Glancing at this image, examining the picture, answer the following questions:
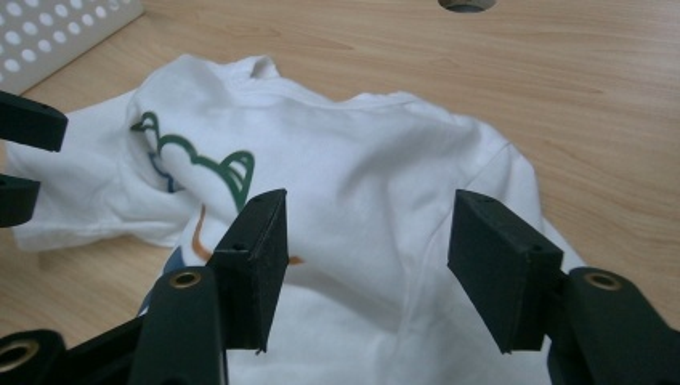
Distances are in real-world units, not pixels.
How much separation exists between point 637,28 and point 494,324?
30.2cm

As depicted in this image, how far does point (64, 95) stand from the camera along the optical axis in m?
0.29

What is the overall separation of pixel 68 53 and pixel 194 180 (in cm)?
27.0

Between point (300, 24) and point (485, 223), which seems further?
point (300, 24)

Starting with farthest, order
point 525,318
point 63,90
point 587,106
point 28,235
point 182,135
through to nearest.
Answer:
point 63,90 → point 587,106 → point 28,235 → point 182,135 → point 525,318

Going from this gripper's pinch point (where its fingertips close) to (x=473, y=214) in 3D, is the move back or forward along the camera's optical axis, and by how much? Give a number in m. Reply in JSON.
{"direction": "back", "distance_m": 0.026}

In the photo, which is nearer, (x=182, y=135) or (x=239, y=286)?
(x=239, y=286)

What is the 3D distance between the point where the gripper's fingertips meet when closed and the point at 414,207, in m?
0.05

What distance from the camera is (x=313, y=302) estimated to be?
13.5 cm

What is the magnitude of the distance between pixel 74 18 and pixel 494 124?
36.3cm

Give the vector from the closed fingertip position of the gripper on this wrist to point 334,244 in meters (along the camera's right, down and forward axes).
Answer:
(-0.010, 0.011, 0.003)

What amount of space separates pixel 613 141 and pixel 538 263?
18.1cm

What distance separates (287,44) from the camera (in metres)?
0.30

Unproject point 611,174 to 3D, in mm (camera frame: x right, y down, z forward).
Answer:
(146, -10, 185)

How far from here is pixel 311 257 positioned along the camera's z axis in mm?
118

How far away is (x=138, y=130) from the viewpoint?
17.8 cm

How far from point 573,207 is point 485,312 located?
0.13 m

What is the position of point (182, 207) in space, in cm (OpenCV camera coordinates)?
(-8.2, 0.8, 18.1)

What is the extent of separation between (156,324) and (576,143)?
225mm

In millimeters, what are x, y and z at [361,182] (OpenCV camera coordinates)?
(9, -4, 135)

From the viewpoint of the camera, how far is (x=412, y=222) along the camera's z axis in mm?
149

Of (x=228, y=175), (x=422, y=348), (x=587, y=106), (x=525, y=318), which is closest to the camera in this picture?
(x=525, y=318)

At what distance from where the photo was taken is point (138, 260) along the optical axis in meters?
0.18

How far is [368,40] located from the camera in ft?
0.94

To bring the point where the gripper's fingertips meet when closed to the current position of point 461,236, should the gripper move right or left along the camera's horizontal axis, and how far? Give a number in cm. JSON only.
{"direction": "right", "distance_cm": 2.3}

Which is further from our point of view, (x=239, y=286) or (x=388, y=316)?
(x=388, y=316)

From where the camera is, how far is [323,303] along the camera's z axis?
0.449 ft
